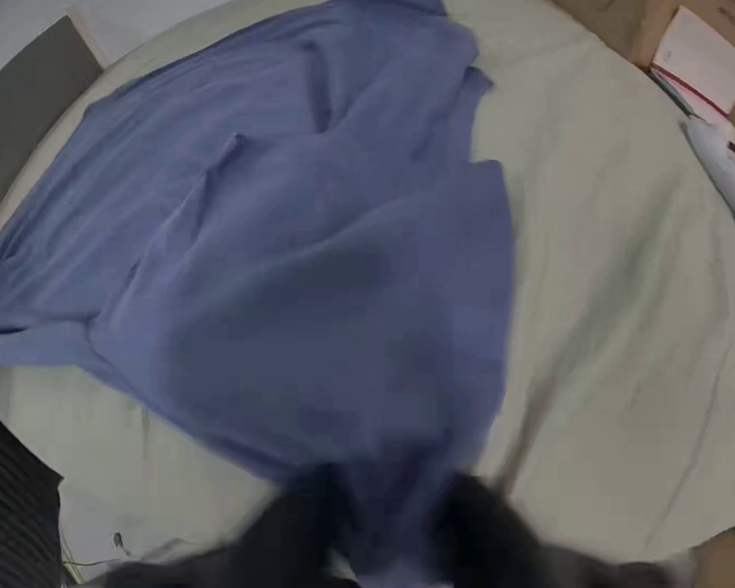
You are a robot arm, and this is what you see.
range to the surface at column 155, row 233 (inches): 7
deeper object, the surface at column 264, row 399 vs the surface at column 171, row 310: surface at column 171, row 310
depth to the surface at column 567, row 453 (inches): 4
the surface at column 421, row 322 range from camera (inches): 5
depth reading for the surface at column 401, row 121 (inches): 7
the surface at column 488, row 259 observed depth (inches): 5
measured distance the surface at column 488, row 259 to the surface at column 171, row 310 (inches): 6
